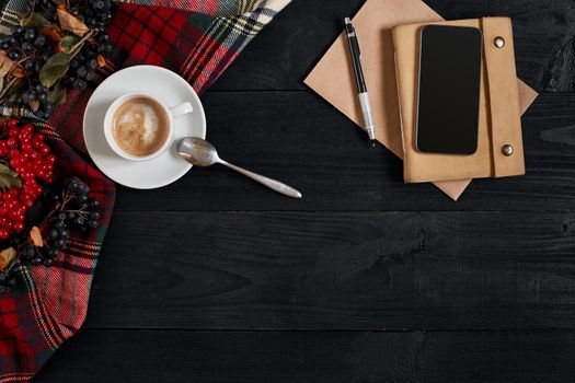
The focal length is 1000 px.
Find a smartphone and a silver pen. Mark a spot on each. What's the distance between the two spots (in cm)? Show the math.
Smartphone: pixel (449, 90), depth ≈ 113.2 cm
Silver pen: pixel (360, 80), depth ≈ 113.3 cm
Offset across the image ≈ 10.1 cm
Depth offset = 113.3 - 113.2 = 0.1 cm
Total distance = √(offset across the image² + depth offset²) = √(10.1² + 0.1²) = 10.1 cm
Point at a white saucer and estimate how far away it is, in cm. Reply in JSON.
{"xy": [182, 126], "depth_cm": 112.2}
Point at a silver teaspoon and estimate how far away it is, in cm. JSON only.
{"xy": [211, 157], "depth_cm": 111.4}
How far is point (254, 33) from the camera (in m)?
1.124
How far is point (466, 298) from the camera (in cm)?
115.1
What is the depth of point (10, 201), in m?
1.077
